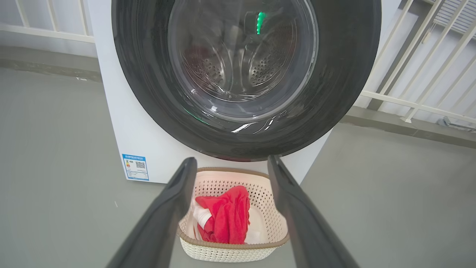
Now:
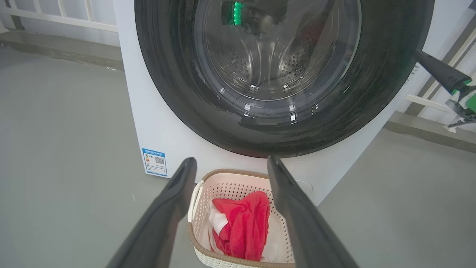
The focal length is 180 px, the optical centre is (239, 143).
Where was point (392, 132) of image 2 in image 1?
[356, 125]
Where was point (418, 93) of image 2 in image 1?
[376, 90]
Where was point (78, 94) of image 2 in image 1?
[47, 106]
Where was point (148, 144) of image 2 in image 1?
[128, 149]
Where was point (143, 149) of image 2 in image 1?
[123, 155]
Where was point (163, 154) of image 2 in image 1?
[143, 158]
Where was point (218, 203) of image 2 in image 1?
[201, 199]
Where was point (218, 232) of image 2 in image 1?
[202, 226]
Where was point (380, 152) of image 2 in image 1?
[347, 144]
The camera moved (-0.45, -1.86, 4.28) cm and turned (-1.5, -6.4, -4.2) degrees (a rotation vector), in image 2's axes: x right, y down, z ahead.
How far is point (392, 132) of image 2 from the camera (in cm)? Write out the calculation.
Match in image 1: (356, 125)
Lens distortion: too large to triangulate
Estimated depth ≈ 130.2 cm
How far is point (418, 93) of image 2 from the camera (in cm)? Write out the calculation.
Match in image 1: (376, 90)
Lens distortion: too large to triangulate
Estimated depth ≈ 130.5 cm
